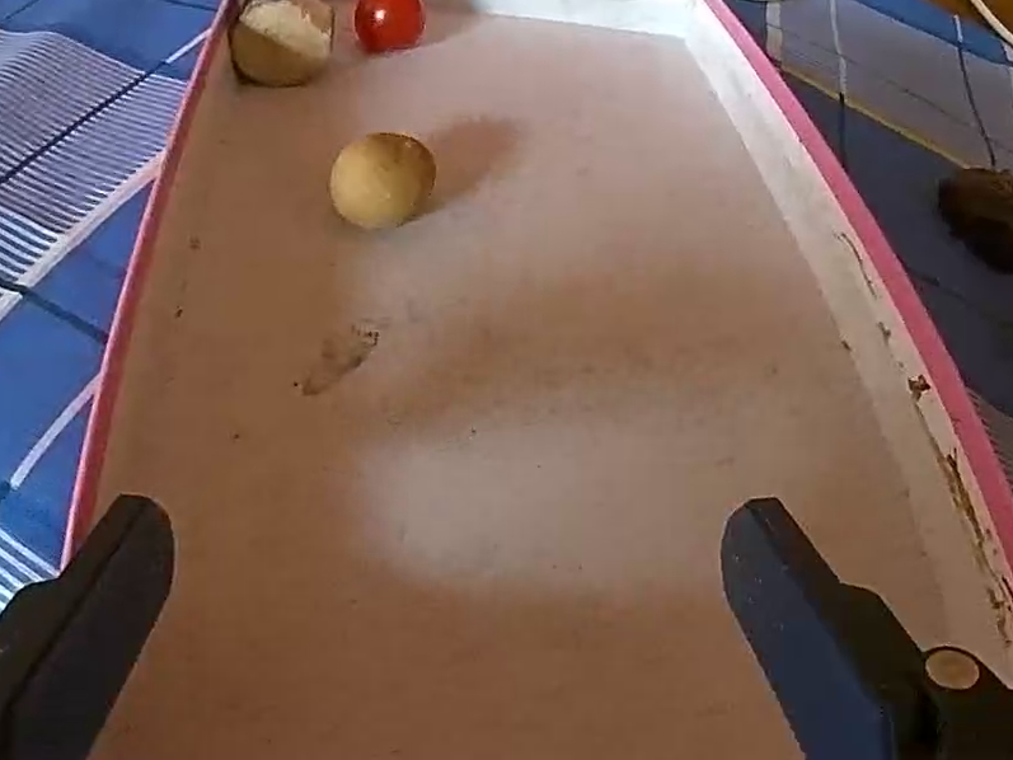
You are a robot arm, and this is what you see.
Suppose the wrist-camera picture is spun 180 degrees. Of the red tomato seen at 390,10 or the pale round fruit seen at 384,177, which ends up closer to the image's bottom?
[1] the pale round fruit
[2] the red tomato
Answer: 2
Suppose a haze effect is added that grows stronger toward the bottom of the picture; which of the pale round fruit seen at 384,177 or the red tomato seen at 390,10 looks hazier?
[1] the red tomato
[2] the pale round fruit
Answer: 2
